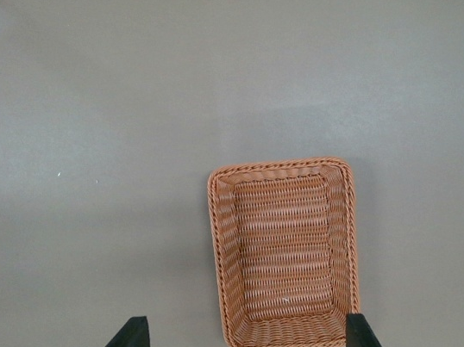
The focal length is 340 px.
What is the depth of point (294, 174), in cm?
60.0
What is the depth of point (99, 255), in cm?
65.2
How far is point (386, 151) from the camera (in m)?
0.601
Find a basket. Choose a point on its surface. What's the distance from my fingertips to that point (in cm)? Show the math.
Where the fingertips would meet: pixel (248, 320), depth ≈ 16.4 cm
Basket: pixel (282, 215), depth ≈ 62.2 cm
Ahead = object depth - fingertip depth = 62.2 - 16.4 = 45.8 cm
Right of the fingertips ≈ 3.3 cm
Down from the fingertips ≈ -2.9 cm
Distance = sqrt(ahead^2 + right^2 + down^2) = sqrt(45.8^2 + 3.3^2 + (-2.9)^2) = 46.0 cm
